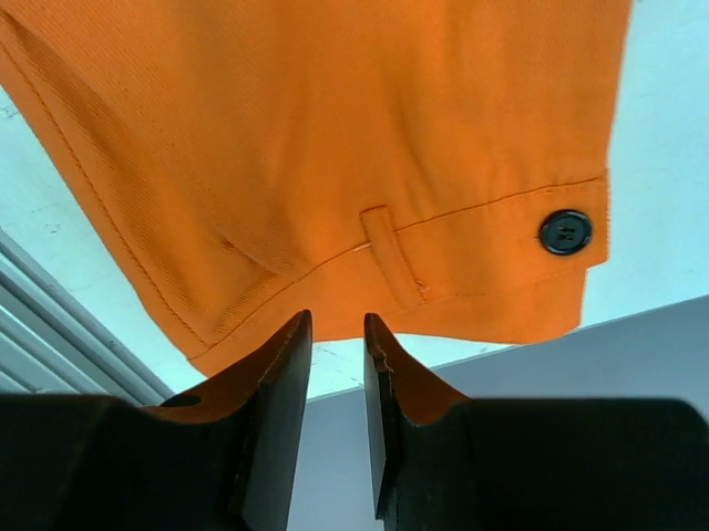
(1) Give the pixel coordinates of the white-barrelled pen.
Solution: Not visible.
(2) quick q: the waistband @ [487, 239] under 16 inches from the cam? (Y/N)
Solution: Y.
